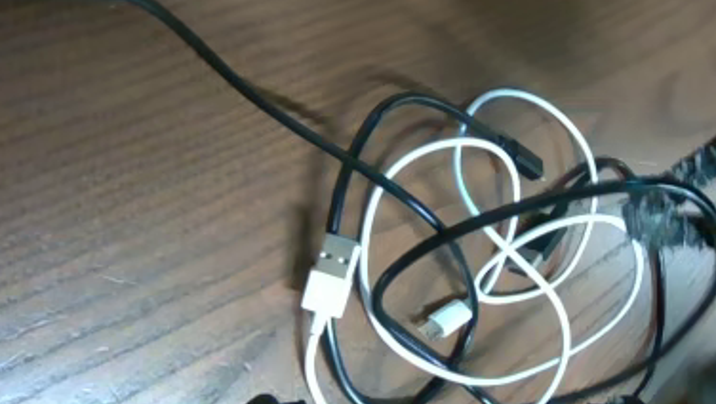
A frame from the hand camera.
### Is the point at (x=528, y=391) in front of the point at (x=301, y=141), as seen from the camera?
Nope.

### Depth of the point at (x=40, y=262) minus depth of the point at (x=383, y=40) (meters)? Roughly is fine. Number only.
-0.06

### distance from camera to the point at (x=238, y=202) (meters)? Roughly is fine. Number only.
0.21

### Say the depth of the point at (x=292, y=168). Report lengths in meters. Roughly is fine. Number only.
0.22

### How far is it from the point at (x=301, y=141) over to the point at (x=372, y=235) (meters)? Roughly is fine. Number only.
0.04

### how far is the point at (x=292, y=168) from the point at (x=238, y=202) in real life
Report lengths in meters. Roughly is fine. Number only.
0.02

